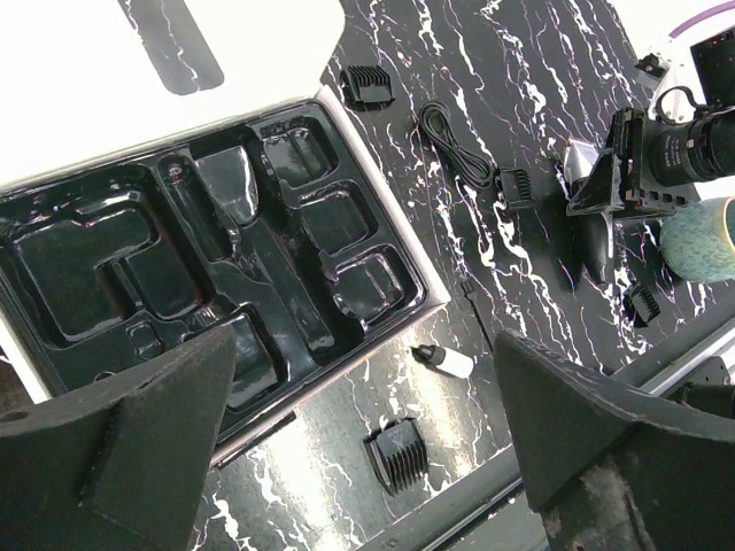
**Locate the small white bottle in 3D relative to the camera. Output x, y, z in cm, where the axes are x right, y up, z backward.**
(6.7, -7.2, -40.5)

